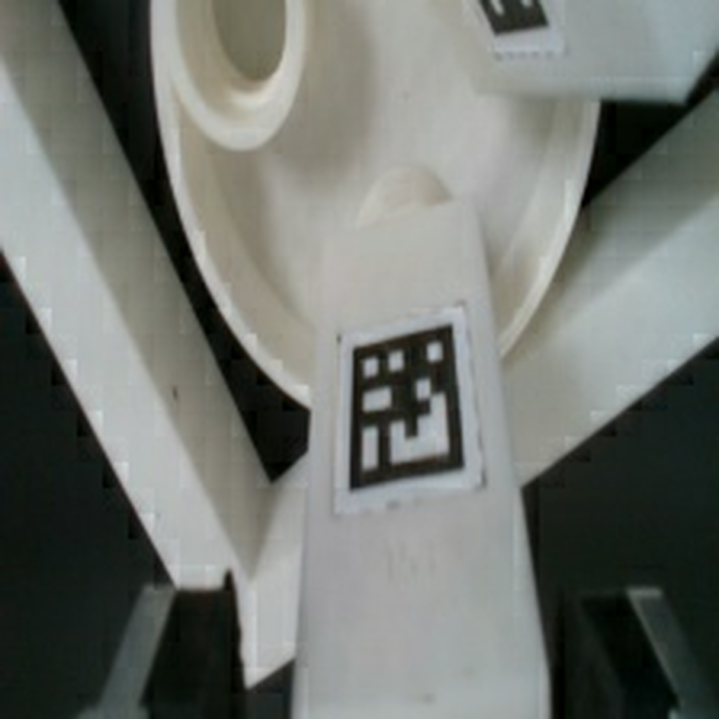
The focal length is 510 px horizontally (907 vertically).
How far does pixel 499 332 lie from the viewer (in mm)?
129

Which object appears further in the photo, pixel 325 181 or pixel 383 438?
pixel 325 181

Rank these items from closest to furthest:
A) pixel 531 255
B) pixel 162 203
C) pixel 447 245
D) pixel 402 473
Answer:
pixel 402 473
pixel 447 245
pixel 531 255
pixel 162 203

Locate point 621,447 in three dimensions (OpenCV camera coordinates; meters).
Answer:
(0.084, 0.017, 0.168)

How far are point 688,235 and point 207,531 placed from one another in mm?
130

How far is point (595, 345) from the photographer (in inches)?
4.94

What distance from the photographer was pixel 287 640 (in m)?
0.15

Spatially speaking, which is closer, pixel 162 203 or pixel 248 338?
pixel 248 338

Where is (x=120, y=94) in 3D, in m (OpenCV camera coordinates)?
(-0.070, -0.042, 0.146)

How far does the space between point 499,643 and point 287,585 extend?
0.09m

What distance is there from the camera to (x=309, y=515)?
8.5 cm

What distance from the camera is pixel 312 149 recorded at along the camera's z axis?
13.9cm

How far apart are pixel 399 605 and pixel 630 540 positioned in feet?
0.44

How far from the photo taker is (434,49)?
131 mm

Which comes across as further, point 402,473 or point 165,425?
point 165,425

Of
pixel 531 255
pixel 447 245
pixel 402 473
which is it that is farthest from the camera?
pixel 531 255

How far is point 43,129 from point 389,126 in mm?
85

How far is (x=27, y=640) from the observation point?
0.652ft

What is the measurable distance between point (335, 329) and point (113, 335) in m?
0.07

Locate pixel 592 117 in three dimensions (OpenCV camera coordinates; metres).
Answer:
(0.051, -0.030, 0.114)

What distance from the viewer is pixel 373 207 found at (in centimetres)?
13.6

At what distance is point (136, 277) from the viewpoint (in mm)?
138

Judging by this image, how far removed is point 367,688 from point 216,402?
0.10 meters
